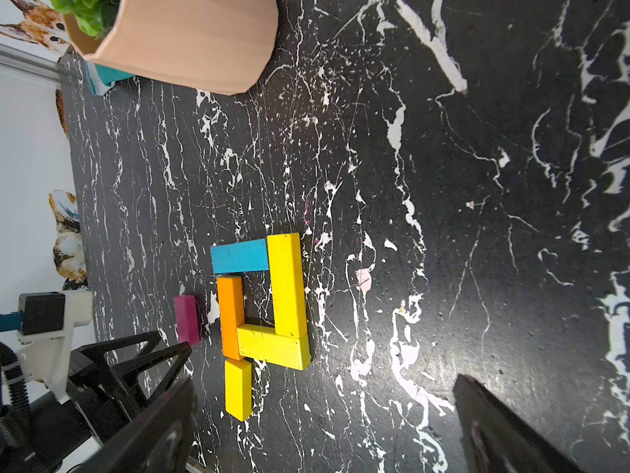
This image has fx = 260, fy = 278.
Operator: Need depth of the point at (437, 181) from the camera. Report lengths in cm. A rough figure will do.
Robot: 18 cm
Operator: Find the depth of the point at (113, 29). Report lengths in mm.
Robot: 168 mm
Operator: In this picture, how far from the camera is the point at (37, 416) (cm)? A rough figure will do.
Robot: 23 cm
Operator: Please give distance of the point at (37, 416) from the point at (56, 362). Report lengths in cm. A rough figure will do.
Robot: 4 cm
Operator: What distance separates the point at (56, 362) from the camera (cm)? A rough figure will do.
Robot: 25 cm
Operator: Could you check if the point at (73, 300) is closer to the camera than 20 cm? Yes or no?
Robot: no
